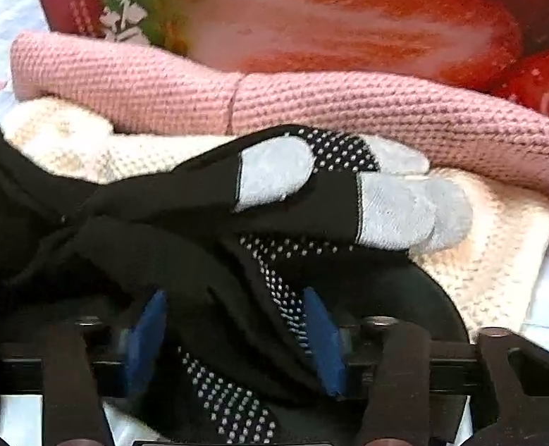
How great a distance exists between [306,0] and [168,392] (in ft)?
0.512

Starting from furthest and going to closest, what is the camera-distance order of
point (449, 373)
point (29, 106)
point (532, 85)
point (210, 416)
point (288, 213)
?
point (29, 106)
point (532, 85)
point (288, 213)
point (210, 416)
point (449, 373)

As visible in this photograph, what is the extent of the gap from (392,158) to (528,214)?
0.183 ft

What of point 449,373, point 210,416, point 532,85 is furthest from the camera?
point 532,85

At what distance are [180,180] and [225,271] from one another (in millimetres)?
34

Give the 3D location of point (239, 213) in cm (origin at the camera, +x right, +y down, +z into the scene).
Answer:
(-1.1, -0.3, 16.4)

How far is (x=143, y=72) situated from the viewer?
8.95 inches

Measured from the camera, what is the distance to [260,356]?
14.4cm

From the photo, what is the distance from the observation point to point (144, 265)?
0.166m

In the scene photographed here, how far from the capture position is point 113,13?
9.43 inches

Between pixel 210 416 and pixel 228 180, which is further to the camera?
pixel 228 180

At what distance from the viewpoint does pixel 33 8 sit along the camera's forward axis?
0.425 metres

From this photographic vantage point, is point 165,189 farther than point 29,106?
No

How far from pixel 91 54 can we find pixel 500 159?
7.34 inches

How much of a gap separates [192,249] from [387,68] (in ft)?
0.366

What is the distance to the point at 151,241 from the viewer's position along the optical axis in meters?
0.169

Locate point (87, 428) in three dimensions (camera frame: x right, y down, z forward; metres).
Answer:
(-0.024, 0.027, 0.062)

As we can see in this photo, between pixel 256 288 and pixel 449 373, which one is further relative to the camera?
pixel 256 288

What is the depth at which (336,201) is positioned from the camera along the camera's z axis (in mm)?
157

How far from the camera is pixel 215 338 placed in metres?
0.155

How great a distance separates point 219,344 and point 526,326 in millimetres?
109

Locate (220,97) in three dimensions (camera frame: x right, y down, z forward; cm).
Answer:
(-2.3, -5.4, 22.1)

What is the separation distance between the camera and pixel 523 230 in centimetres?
17.4
